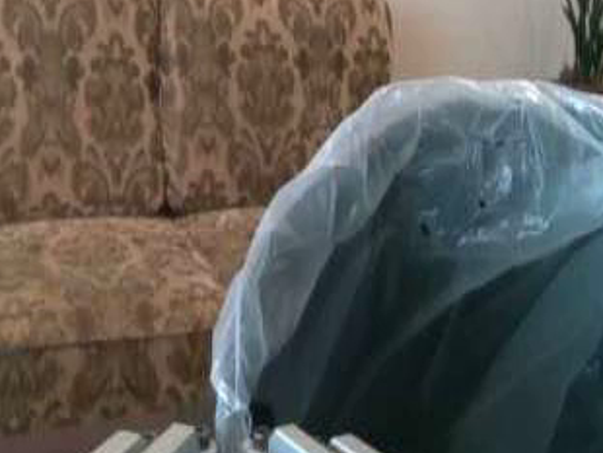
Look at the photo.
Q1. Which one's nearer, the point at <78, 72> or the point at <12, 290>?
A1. The point at <12, 290>.

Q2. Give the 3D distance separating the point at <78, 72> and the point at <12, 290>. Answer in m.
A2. About 0.60 meters.

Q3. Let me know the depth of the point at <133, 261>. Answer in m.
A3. About 1.36 meters.

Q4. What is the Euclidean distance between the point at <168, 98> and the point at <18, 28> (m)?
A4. About 0.43 meters.

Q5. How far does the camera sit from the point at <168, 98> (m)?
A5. About 1.76 meters.

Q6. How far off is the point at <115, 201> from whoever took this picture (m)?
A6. About 1.69 meters.

